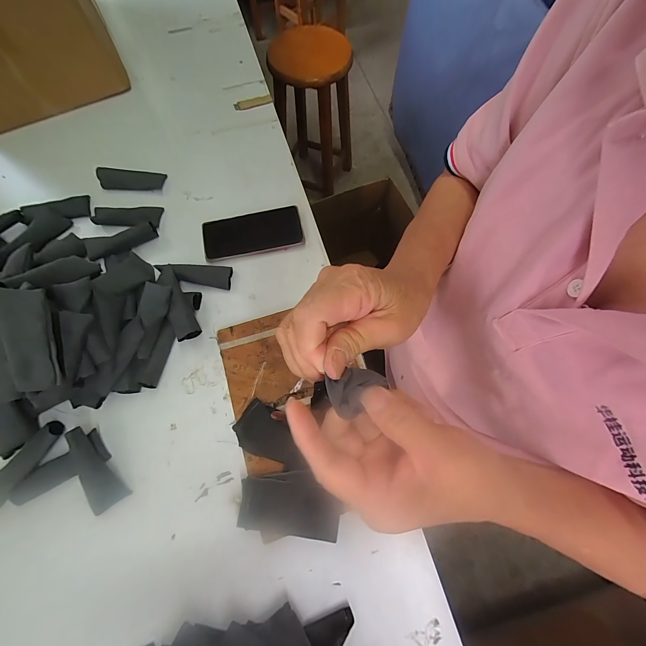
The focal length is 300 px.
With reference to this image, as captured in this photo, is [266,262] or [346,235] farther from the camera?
[346,235]

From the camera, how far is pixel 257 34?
179.2 centimetres

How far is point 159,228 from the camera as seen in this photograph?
0.503m

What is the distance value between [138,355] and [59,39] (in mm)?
595

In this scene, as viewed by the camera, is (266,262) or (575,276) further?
(266,262)

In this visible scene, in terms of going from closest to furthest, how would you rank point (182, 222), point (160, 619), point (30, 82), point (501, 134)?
point (501, 134) → point (160, 619) → point (182, 222) → point (30, 82)

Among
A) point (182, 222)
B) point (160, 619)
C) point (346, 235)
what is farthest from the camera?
point (346, 235)

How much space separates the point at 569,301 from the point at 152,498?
475 mm

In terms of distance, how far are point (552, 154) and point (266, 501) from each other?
1.379 ft

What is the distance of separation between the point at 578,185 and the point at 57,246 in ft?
2.118

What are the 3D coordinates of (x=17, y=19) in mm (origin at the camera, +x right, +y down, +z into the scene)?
(-484, -481, 472)

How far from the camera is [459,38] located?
1060 mm

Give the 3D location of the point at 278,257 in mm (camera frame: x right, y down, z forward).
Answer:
(-73, -108, 486)

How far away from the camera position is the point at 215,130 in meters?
0.585

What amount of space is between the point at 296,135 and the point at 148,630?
1556mm

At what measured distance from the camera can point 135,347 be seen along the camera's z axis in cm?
37.8

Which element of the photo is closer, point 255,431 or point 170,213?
point 255,431

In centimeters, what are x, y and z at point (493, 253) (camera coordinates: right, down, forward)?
(13.7, -5.6, 23.9)

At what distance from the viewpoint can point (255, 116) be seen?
23.64 inches

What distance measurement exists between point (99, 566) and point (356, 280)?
1.500 feet

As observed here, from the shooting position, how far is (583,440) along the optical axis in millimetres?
191

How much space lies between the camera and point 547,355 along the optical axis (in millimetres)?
209

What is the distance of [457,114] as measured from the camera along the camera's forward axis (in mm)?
1272
